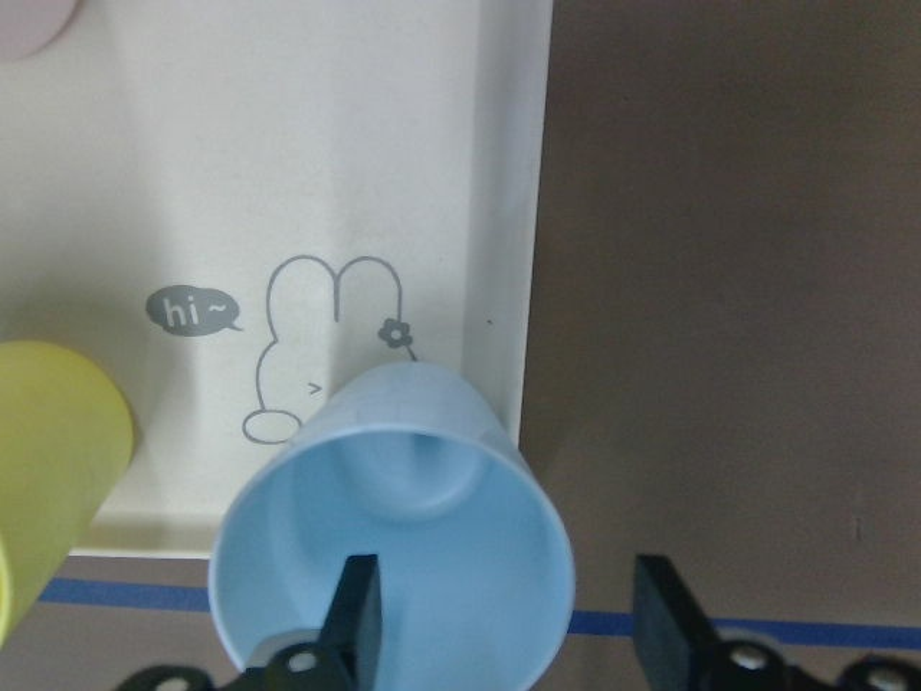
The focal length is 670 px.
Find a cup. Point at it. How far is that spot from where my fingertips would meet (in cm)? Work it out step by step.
Where the fingertips would meet: at (515, 587), depth ≈ 16.0 cm
Cup: at (405, 474), depth ≈ 22.5 cm
Forward = object depth - fingertip depth = 22.5 - 16.0 = 6.5 cm
Right of the fingertips ≈ -3.2 cm
Down from the fingertips ≈ -1.5 cm
Straight-line distance = √(forward² + right² + down²) = √(6.5² + (-3.2)² + (-1.5)²) = 7.4 cm
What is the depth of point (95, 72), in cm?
18.9
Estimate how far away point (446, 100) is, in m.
0.195
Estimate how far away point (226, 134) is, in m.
0.195
